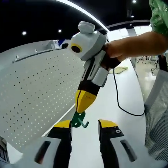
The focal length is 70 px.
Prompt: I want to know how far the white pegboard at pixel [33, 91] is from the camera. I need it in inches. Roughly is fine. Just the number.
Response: 11

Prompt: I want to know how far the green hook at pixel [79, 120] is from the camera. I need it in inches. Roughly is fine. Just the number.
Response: 6

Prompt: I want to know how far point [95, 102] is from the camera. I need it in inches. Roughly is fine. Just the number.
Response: 17

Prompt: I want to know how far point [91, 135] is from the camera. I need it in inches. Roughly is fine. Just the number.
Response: 9

